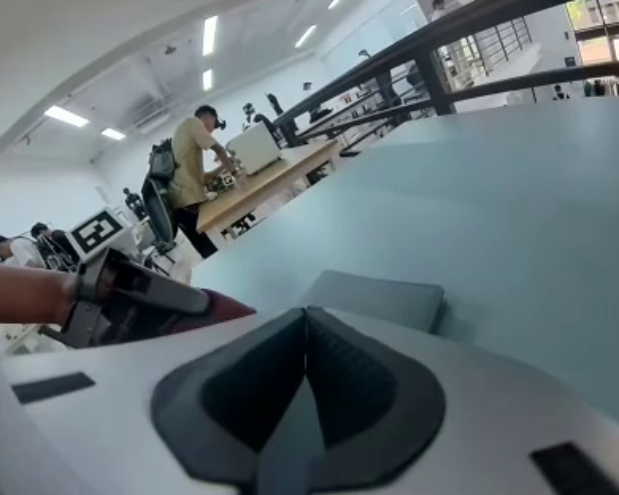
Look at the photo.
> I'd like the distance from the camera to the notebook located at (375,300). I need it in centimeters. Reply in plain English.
I'd estimate 23.0 cm.
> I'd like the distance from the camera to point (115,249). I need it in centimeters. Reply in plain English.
I'd estimate 21.4 cm.
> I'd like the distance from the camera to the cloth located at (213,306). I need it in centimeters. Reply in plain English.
I'd estimate 23.2 cm.
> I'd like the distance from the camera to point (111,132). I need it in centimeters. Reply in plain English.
I'd estimate 414.4 cm.
